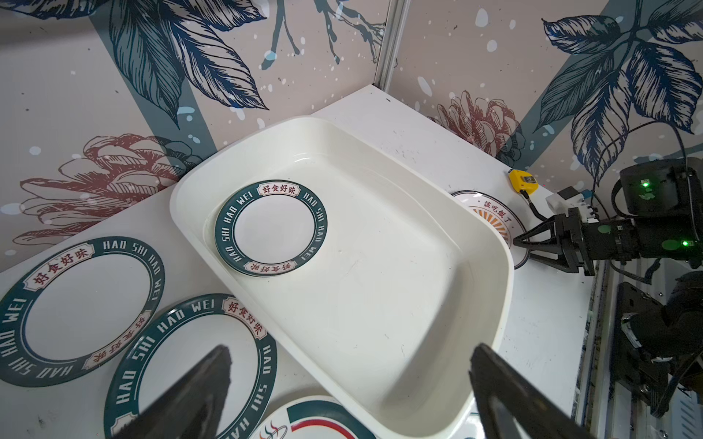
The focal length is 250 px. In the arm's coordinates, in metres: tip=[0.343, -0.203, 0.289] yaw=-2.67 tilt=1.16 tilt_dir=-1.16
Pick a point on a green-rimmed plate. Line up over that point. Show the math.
Green-rimmed plate: pixel (272, 220)
Spot straight below the gripper: (322, 405)
Offset right in the picture ≈ -0.104 m
Offset up in the picture ≈ 0.245 m
Picture right, in the arm's axes = (cos(yaw), sin(yaw)) = (cos(-2.67), sin(-2.67)) = (-0.891, -0.454)
Picture up, in the arm's axes = (-sin(yaw), cos(yaw)) = (0.454, -0.891)
Move = offset right × picture right + offset up × picture up = -0.104 × (-0.891, -0.454) + 0.245 × (0.454, -0.891) = (0.204, -0.171) m
Target = tip + move = (0.343, -0.203) + (0.204, -0.171) = (0.547, -0.374) m
Length of the move = √(0.204² + (-0.171)²) = 0.266 m
Lined up to begin with (within 0.02 m)? 0.266 ≥ 0.02, so no
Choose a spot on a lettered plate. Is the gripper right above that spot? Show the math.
Lettered plate: pixel (208, 321)
Spot straight below the gripper: (322, 405)
Offset right in the picture ≈ -0.159 m
Offset up in the picture ≈ 0.088 m
Picture right, in the arm's axes = (cos(yaw), sin(yaw)) = (cos(-2.67), sin(-2.67)) = (-0.891, -0.454)
Picture up, in the arm's axes = (-sin(yaw), cos(yaw)) = (0.454, -0.891)
Move = offset right × picture right + offset up × picture up = -0.159 × (-0.891, -0.454) + 0.088 × (0.454, -0.891) = (0.182, -0.006) m
Target = tip + move = (0.343, -0.203) + (0.182, -0.006) = (0.525, -0.209) m
Length of the move = √(0.182² + (-0.006)²) = 0.182 m
Lined up (within 0.02 m)? 0.182 ≥ 0.02, so no
